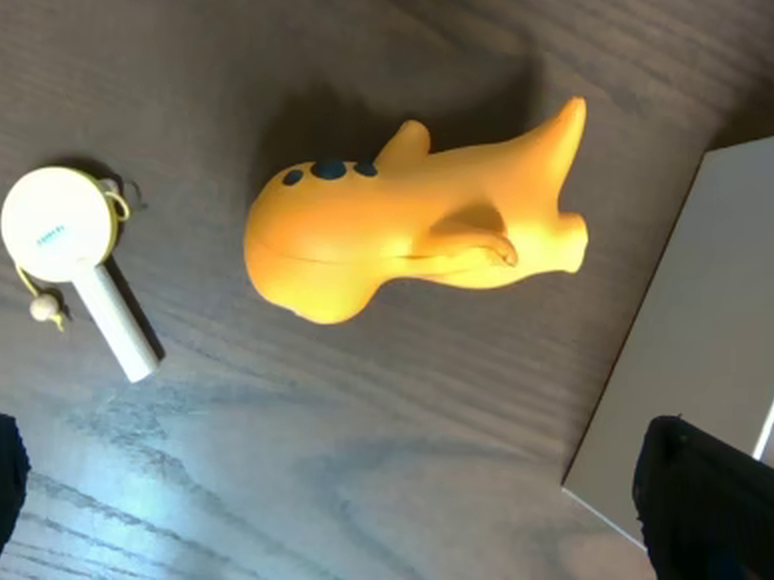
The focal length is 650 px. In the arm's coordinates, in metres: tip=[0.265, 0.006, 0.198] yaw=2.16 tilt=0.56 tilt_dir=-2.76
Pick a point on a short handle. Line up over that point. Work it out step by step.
Short handle: pixel (123, 333)
Spot straight below the gripper: (260, 331)
Gap right in the picture ≈ -0.061 m
Gap up in the picture ≈ 0.000 m
Picture right, in the arm's axes = (cos(yaw), sin(yaw)) = (cos(2.16), sin(2.16)) = (-0.556, 0.831)
Picture up, in the arm's axes = (-sin(yaw), cos(yaw)) = (-0.831, -0.556)
Move = gap right × picture right + gap up × picture up = -0.061 × (-0.556, 0.831) + 0.000 × (-0.831, -0.556) = (0.034, -0.051) m
Target = tip + move = (0.265, 0.006) + (0.034, -0.051) = (0.299, -0.045) m
Distance to move = √(0.034² + (-0.051)²) = 0.061 m
Lined up before moving (within 0.02 m)? 0.061 ≥ 0.02, so no
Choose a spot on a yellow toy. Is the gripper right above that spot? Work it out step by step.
Yellow toy: pixel (447, 219)
Spot straight below the gripper: (260, 331)
Gap right in the picture ≈ 0.067 m
Gap up in the picture ≈ 0.048 m
Picture right, in the arm's axes = (cos(yaw), sin(yaw)) = (cos(2.16), sin(2.16)) = (-0.556, 0.831)
Picture up, in the arm's axes = (-sin(yaw), cos(yaw)) = (-0.831, -0.556)
Move = gap right × picture right + gap up × picture up = 0.067 × (-0.556, 0.831) + 0.048 × (-0.831, -0.556) = (-0.077, 0.029) m
Target = tip + move = (0.265, 0.006) + (-0.077, 0.029) = (0.188, 0.035) m
Distance to move = √((-0.077)² + 0.029²) = 0.082 m
Lined up (within 0.02 m)? 0.082 ≥ 0.02, so no
